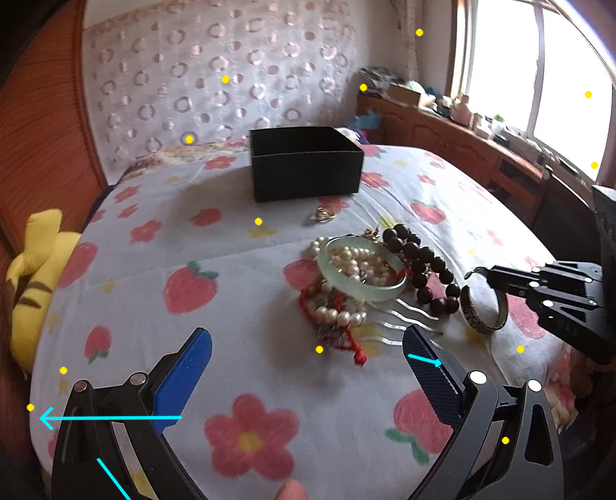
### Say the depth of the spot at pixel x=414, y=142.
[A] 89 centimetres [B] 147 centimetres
B

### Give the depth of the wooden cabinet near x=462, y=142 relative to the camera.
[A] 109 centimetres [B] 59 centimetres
A

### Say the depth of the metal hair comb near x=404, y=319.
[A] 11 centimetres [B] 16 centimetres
B

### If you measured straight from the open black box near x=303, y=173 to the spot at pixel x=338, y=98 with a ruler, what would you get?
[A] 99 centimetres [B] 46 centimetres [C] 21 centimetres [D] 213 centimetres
D

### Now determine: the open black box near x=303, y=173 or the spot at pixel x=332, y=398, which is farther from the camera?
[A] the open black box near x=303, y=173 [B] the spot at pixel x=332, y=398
A

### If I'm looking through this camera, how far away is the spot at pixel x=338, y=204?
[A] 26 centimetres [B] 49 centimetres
A

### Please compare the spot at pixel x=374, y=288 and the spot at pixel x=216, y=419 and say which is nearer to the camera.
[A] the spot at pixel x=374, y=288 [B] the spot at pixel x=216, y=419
B

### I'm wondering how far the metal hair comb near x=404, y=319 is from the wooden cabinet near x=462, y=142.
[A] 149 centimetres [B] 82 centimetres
A

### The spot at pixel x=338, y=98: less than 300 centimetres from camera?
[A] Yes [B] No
A

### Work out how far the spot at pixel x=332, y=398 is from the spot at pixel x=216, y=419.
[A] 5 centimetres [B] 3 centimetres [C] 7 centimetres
C

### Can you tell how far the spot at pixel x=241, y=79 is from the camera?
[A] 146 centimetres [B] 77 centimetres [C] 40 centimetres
A

